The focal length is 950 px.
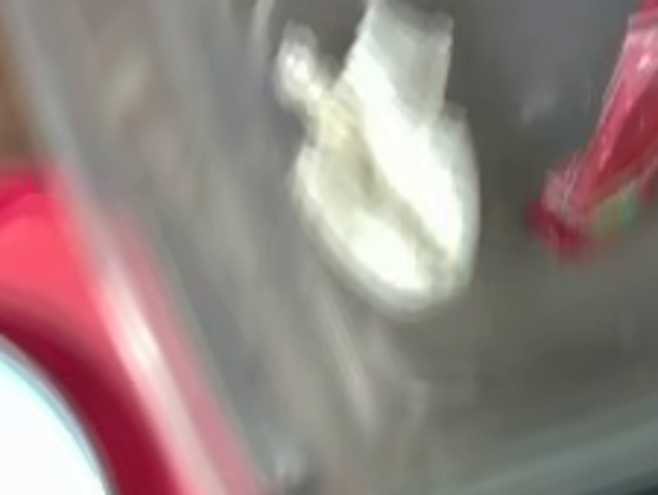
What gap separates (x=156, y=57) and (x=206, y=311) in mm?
87

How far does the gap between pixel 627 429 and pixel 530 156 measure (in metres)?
0.09

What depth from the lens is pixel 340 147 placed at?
0.27m

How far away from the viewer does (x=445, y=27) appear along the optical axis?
11.59 inches

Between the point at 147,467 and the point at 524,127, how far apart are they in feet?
0.56

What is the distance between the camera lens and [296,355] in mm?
311

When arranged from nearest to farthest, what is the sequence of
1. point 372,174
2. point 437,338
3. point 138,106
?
point 372,174 → point 437,338 → point 138,106

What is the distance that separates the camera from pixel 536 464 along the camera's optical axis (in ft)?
0.94

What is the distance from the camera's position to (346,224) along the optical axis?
27.0 cm

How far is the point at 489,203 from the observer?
0.29 m

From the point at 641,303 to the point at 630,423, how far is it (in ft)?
0.12

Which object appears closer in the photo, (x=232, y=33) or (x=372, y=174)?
(x=372, y=174)

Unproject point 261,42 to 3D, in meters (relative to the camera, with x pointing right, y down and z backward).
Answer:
(-0.021, -0.064, -0.311)

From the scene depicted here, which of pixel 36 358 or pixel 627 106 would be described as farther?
pixel 36 358

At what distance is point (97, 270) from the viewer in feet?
1.10

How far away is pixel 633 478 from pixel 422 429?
0.220 feet

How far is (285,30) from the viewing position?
1.020 ft

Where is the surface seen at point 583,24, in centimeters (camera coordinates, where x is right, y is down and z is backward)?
(7.5, -6.5, -28.2)

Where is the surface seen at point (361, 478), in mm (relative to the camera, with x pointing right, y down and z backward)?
(11, 76, -306)

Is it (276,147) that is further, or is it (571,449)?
(276,147)

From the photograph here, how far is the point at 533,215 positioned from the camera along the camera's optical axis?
0.29 metres

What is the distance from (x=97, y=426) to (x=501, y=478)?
0.14 meters

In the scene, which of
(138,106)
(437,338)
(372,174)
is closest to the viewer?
(372,174)
